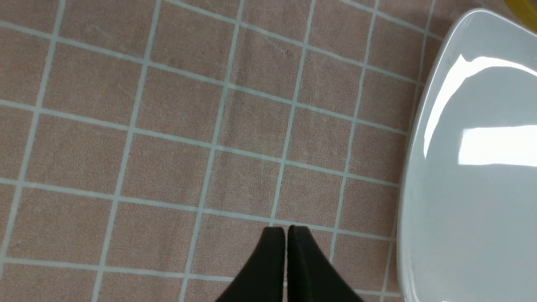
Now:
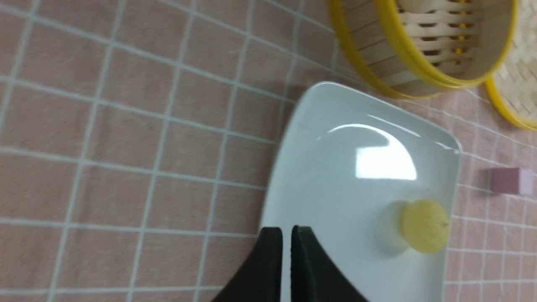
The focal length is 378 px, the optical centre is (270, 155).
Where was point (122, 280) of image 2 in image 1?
[262, 214]
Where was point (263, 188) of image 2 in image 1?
[404, 132]
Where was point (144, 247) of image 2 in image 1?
[283, 182]
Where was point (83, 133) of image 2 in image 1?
[226, 56]
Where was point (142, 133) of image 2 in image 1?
[281, 60]
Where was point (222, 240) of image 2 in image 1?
[360, 185]
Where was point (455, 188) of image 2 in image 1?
out of view
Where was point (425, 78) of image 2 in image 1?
out of view
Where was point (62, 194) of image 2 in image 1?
[207, 118]
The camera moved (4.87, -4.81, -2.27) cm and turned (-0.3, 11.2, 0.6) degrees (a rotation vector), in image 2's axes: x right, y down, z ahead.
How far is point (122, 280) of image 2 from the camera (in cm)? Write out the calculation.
Match in image 1: (262, 214)
Lens distortion: small
With the camera's turn undone = (262, 214) rotated by (0.3, -11.2, -0.6) degrees = (187, 214)
Parallax in y = 214 - 280 = -66 px
Pixels from centre = 214 - 155 = 59 px
Depth = (focal length * move down - pixels from centre * move ahead) / parallax = (378 * (-4.81) - 59 * (-2.27)) / (-66) = (-1818.18 - (-133.93)) / (-66) = -1684.25 / (-66) = 25.5 cm
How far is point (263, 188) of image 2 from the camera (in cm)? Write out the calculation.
Match in image 1: (404, 132)
Lens distortion: small
With the camera's turn undone = (404, 132) rotated by (0.3, -11.2, -0.6) degrees = (325, 130)
Parallax in x = 325 - 263 = 62 px
Pixels from centre = 325 - 270 = 55 px
Depth = (focal length * move right - pixels from centre * move ahead) / parallax = (378 * 4.87 - 55 * (-2.27)) / 62 = (1840.86 - (-124.85)) / 62 = 1965.71 / 62 = 31.7 cm
